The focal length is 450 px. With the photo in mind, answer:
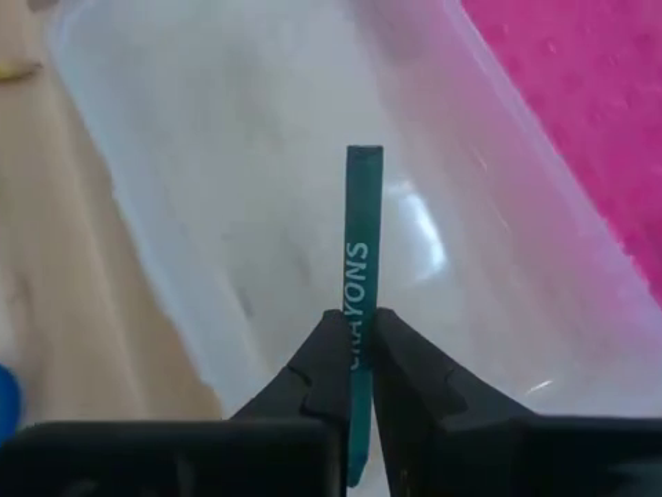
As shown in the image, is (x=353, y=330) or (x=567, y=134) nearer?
(x=353, y=330)

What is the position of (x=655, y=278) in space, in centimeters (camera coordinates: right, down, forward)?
(12.4, 1.1, 17.5)

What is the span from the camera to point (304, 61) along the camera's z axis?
0.189 meters

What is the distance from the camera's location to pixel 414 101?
184 mm

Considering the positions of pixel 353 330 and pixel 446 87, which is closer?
pixel 353 330

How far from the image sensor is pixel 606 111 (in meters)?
0.185

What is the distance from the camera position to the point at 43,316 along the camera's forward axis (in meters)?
0.176

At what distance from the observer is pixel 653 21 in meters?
0.189

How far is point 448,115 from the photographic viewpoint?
0.595 feet

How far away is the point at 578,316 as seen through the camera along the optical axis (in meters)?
0.170

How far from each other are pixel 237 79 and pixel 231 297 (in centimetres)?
9.1

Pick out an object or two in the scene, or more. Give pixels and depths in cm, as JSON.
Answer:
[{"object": "teal crayon", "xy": [362, 227], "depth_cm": 9.5}]

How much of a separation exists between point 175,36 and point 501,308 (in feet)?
0.580

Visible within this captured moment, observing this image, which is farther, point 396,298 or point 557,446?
point 396,298

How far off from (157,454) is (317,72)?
17.8 cm

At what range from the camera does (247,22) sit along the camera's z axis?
0.193 m

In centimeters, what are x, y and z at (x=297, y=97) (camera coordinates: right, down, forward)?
(-1.4, -6.3, 18.6)

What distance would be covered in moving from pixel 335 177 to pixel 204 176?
0.175 ft
